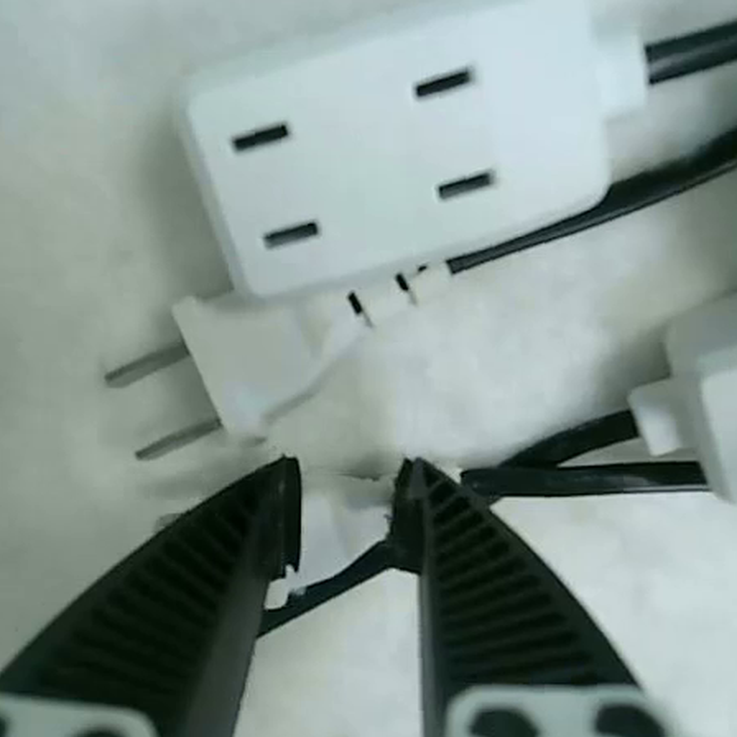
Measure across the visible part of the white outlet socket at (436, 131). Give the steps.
Actual size ≈ 6.2 cm
Opposite edges: (205, 201), (646, 69)
Apparent size = √((646 - 205)² + (201 - 69)²) = 460 px
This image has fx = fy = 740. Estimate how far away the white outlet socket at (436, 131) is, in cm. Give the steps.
Depth = focal length × actual size / apparent size = 740 × 6.2 / 460 = 10.0 cm
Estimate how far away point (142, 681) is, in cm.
8.5
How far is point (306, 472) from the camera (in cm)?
14.2
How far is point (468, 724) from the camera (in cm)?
7.6
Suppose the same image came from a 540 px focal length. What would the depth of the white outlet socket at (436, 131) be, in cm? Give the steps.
Depth = focal length × actual size / apparent size = 540 × 6.2 / 460 = 7.3 cm
